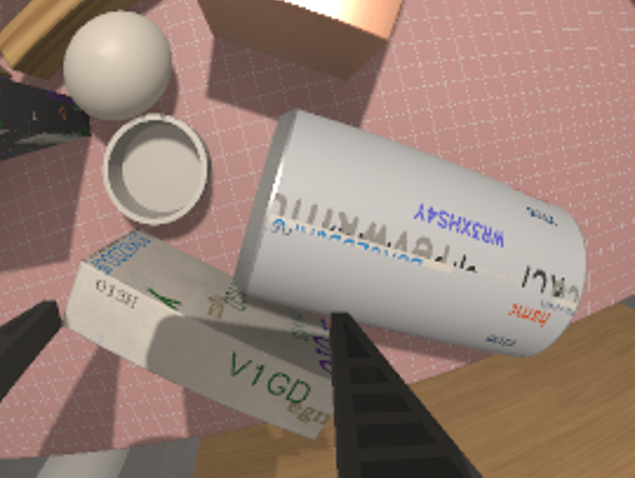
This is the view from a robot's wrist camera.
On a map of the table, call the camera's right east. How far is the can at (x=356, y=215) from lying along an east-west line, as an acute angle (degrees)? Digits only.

17

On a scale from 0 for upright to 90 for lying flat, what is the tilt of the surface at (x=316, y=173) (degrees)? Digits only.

64

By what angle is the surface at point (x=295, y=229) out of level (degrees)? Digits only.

4

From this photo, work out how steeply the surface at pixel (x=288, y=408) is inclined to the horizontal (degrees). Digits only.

0

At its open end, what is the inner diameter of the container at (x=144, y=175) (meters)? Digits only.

0.04

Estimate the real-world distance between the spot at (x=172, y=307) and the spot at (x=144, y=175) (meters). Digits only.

0.07

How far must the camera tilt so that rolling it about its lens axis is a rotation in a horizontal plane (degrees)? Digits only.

13

